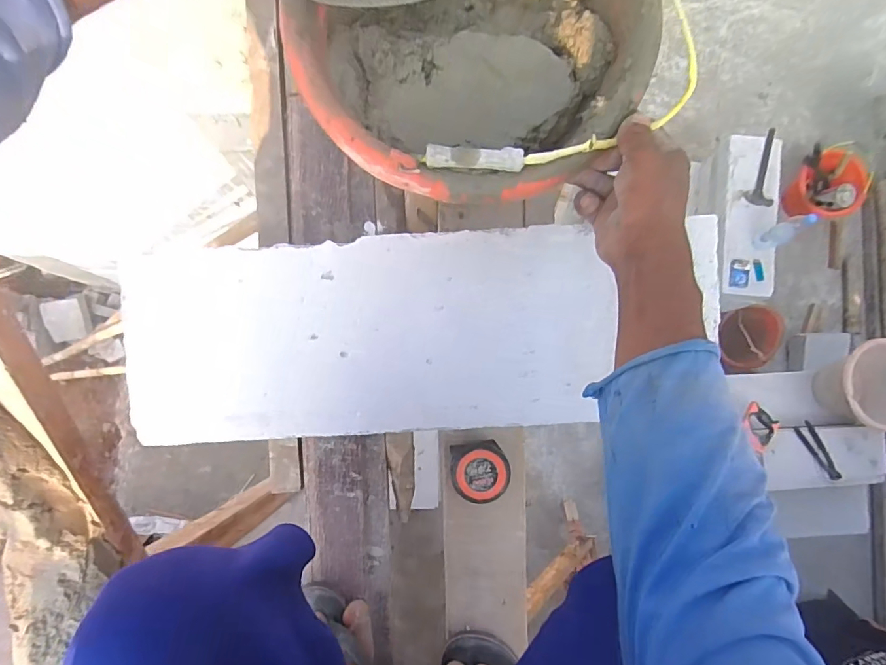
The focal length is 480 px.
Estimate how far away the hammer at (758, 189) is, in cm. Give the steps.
Edges: (770, 128), (766, 206)
Physical size parallel to the image plane ≈ 24.9 cm
Size in pixels = √((770 - 766)² + (206 - 128)²) = 78 px
Depth = focal length × physical size / size in pixels = 480 × 24.9 / 78 = 153.2 cm
